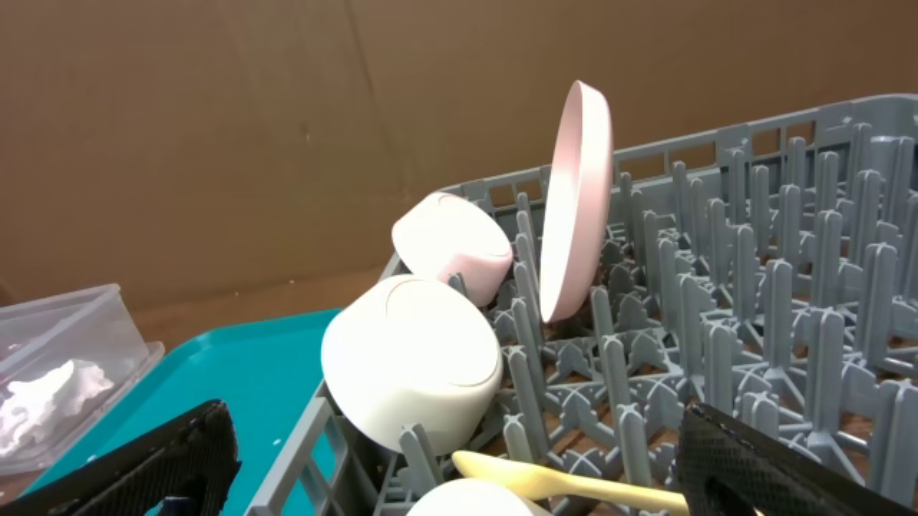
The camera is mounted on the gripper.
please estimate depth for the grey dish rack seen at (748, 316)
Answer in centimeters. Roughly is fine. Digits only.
35

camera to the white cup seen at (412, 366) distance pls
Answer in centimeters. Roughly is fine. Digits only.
26

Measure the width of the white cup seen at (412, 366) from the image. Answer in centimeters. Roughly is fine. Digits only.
10

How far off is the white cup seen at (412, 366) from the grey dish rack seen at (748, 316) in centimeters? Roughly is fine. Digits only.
26

